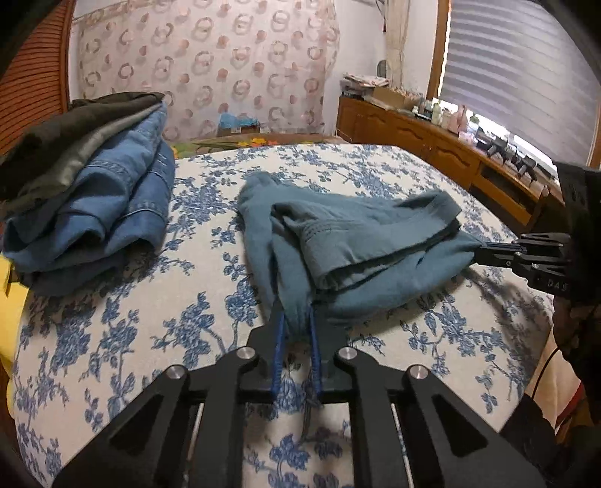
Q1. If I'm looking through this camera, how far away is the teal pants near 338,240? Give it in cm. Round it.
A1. I'd say 14 cm.

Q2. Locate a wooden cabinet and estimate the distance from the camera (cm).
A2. 432,150, 122 cm

